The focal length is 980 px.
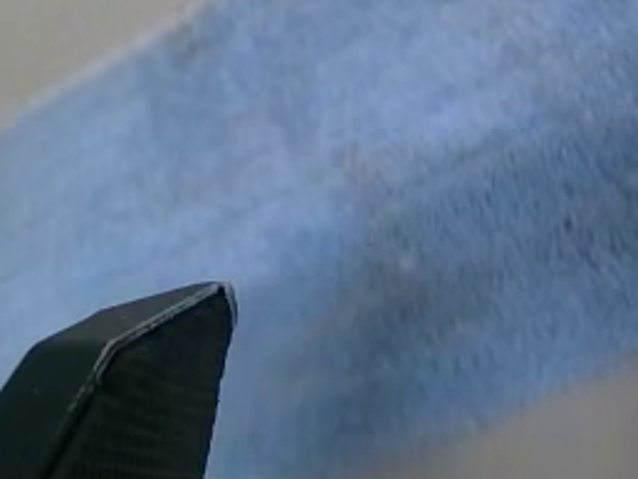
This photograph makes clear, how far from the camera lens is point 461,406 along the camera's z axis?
0.389 ft

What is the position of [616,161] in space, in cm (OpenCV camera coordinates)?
(3.6, -1.0, 11.6)

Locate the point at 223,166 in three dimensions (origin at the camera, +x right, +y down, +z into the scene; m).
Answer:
(-0.015, -0.012, 0.169)

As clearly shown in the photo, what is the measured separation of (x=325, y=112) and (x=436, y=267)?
4.1 centimetres

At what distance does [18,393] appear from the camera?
0.248 ft

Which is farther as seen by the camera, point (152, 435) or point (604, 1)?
point (604, 1)

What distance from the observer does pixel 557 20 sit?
0.436 ft

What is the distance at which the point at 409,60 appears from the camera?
15.0 cm

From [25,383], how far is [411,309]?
0.203 feet

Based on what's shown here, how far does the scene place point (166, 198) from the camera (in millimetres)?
175

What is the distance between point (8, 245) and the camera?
20.2cm

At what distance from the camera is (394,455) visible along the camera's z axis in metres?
0.12

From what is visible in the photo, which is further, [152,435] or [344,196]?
[344,196]

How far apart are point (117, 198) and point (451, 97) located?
7.2cm

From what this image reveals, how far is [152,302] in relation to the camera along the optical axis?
95mm

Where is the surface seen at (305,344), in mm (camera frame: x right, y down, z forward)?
(-2, 15, 139)

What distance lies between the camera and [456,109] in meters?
0.14

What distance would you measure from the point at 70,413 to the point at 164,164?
11.1 centimetres

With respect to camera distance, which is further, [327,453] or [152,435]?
[327,453]

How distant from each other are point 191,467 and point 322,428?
4.0 cm
